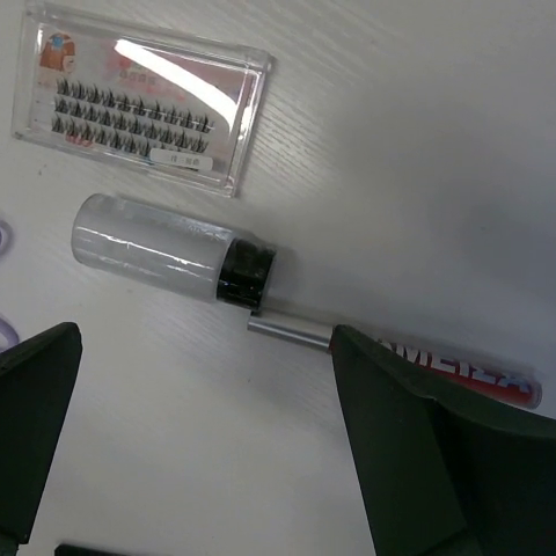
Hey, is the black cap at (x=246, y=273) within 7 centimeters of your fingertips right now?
yes

